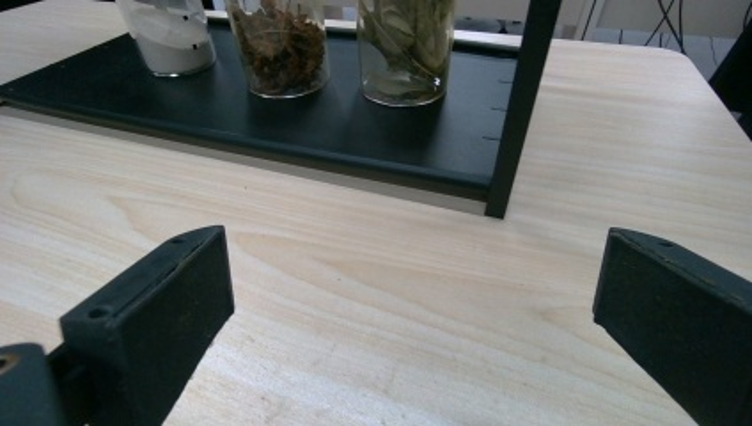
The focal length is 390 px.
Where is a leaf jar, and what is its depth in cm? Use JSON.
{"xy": [405, 27], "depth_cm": 23.5}
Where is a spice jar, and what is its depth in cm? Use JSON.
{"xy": [165, 22], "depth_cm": 28.8}
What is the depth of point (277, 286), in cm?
17.1
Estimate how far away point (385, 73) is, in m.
0.257
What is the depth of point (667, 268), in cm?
7.7
